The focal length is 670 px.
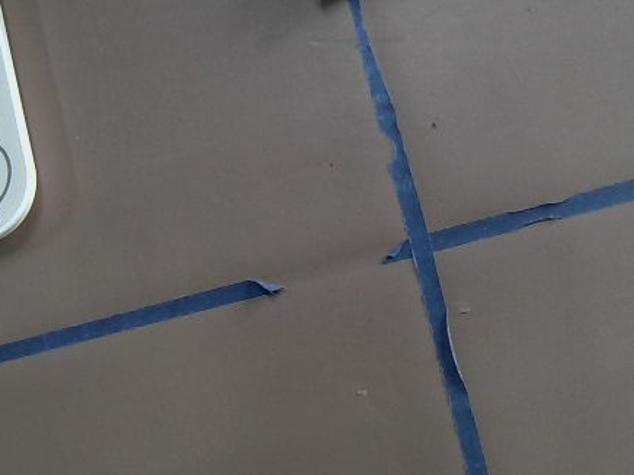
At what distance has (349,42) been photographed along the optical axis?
0.36m

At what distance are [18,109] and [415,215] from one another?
0.748 feet

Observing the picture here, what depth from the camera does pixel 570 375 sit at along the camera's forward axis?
32.1 centimetres

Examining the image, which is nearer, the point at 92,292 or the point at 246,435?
the point at 246,435

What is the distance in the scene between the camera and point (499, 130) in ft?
1.12

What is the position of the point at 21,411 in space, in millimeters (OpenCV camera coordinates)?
(-163, 96, 359)

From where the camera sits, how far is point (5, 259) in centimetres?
37.2

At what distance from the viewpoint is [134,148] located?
14.55 inches

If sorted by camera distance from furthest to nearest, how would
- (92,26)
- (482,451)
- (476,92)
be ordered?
(92,26)
(476,92)
(482,451)

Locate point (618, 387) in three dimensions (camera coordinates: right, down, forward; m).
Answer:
(0.141, 0.070, 0.317)

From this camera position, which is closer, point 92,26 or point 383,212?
point 383,212

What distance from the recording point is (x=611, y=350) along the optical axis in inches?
12.58

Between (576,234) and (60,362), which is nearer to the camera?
(576,234)

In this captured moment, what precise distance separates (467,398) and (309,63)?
0.19 m

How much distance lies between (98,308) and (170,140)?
100 millimetres

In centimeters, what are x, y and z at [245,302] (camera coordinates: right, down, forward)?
(-3.8, 3.4, 34.9)

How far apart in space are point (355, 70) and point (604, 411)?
0.680 ft

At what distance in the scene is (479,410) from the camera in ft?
1.06

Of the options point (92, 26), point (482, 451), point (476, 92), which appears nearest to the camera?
point (482, 451)

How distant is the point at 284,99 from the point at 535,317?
0.555 ft

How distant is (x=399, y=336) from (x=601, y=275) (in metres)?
0.10

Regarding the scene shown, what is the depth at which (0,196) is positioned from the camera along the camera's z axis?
1.231ft

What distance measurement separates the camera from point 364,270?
1.121 feet
